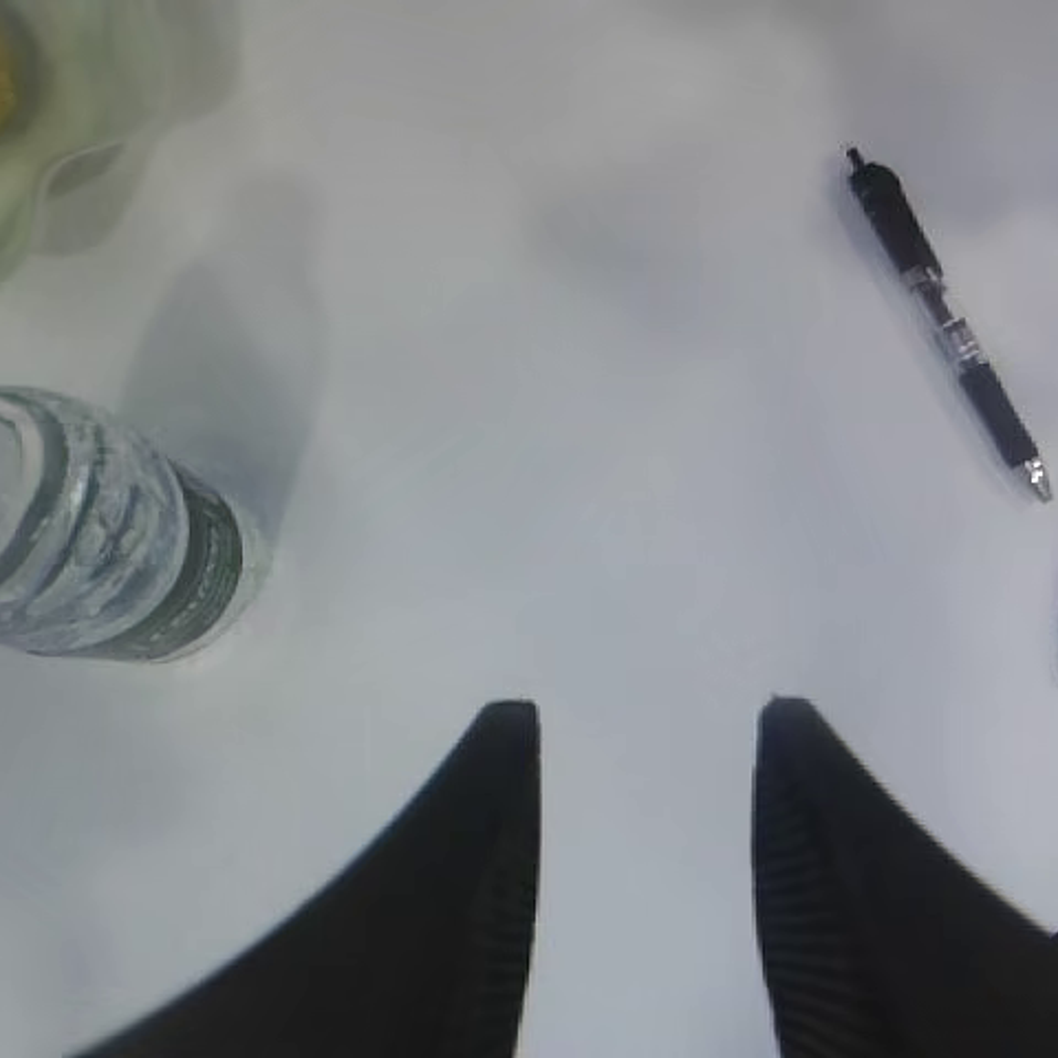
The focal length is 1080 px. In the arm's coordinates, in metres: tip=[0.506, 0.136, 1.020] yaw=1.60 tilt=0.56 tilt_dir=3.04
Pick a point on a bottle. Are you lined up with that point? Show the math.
Bottle: pixel (69, 541)
Where the gripper would land: (578, 721)
Error right in the image ≈ -0.117 m
Error up in the image ≈ 0.042 m
Image right, in the arm's axes = (cos(yaw), sin(yaw)) = (cos(1.60), sin(1.60)) = (-0.029, 1.000)
Image up, in the arm's axes = (-sin(yaw), cos(yaw)) = (-1.000, -0.029)
Move = error right × image right + error up × image up = -0.117 × (-0.029, 1.000) + 0.042 × (-1.000, -0.029) = (-0.039, -0.118) m
Goal = tip + move = (0.506, 0.136) + (-0.039, -0.118) = (0.467, 0.018) m
Distance to move = √((-0.039)² + (-0.118)²) = 0.124 m
Lined up (within 0.02 m)? 0.124 ≥ 0.02, so no
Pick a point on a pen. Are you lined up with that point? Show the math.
Pen: pixel (878, 188)
Where the gripper would land: (578, 721)
Error right in the image ≈ 0.108 m
Error up in the image ≈ 0.194 m
Image right, in the arm's axes = (cos(yaw), sin(yaw)) = (cos(1.60), sin(1.60)) = (-0.029, 1.000)
Image up, in the arm's axes = (-sin(yaw), cos(yaw)) = (-1.000, -0.029)
Move = error right × image right + error up × image up = 0.108 × (-0.029, 1.000) + 0.194 × (-1.000, -0.029) = (-0.197, 0.102) m
Goal = tip + move = (0.506, 0.136) + (-0.197, 0.102) = (0.309, 0.238) m
Distance to move = √((-0.197)² + 0.102²) = 0.222 m
Lined up (within 0.02 m)? 0.222 ≥ 0.02, so no
